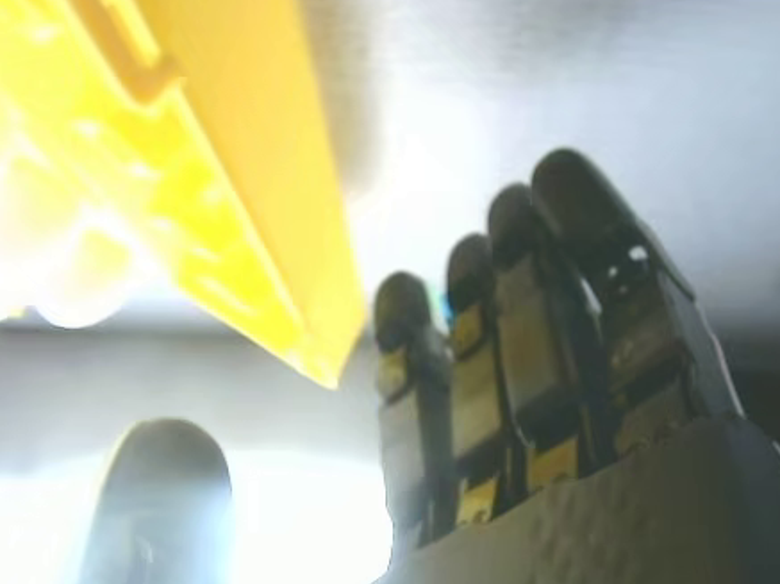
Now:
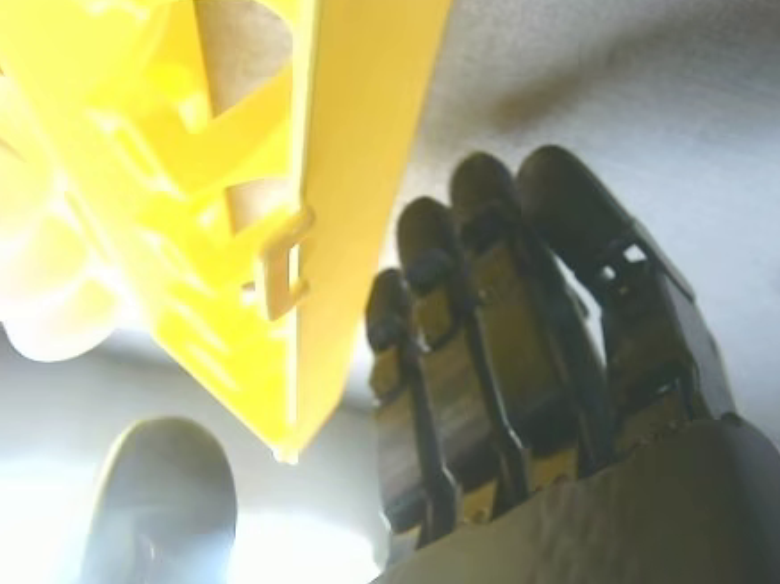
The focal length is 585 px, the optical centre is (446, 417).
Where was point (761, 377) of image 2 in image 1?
out of view
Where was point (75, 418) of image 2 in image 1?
[149, 401]
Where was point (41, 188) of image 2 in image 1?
out of view
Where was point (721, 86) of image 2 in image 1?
out of view
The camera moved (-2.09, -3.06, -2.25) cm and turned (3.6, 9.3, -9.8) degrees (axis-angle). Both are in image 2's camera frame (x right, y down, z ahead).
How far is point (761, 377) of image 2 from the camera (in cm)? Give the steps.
Match in image 1: out of view, so can't triangulate
Depth by eye ≈ 28.2 cm
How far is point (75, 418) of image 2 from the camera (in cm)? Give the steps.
Match in image 1: (149, 401)
Lens distortion: small
Without the rotation = (149, 401) rotated by (-3.6, -9.3, 9.8) degrees = (24, 374)
Disparity in x = 24 - 75 = -51 px
Pixels from centre = 24 - 446 = -422 px
Depth = (focal length × move right - pixels from centre × move ahead) / disparity = (585 × (-2.09) - (-422) × (-2.25)) / (-51) = (-1222.65 - 949.5) / (-51) = -2172.15 / (-51) = 42.6 cm
